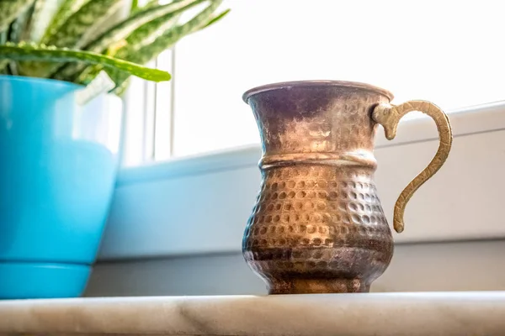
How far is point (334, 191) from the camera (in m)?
0.422
